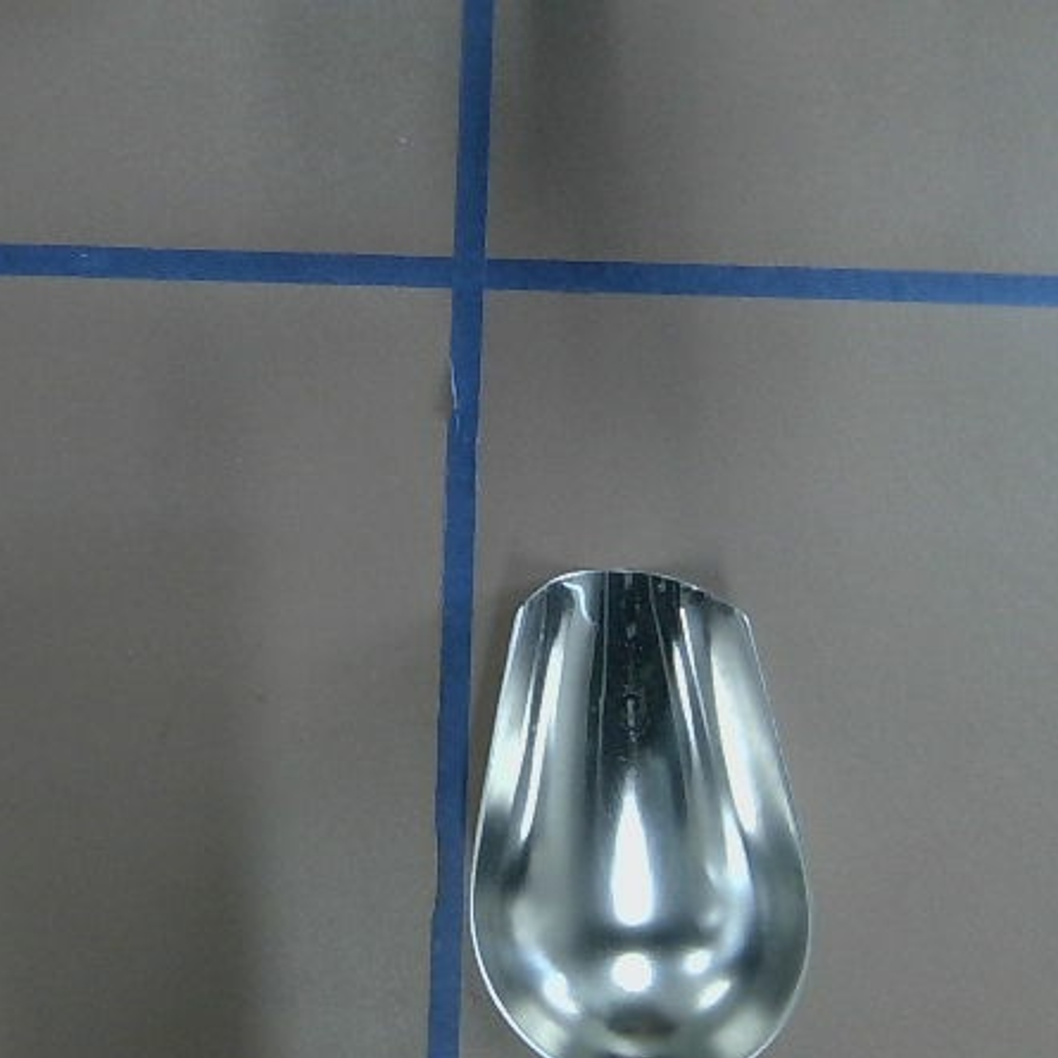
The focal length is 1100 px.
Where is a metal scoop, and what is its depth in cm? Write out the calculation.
Position in the image: (638, 833)
Endpoints: (471, 855), (804, 855)
Size in the image = 804 - 471 = 333 px
True size: about 10.2 cm
Depth = focal length * true size / size in the image = 1100 * 10.2 / 333 = 33.7 cm
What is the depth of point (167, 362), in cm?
35.3
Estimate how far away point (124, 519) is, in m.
0.353
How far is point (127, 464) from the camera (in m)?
0.353
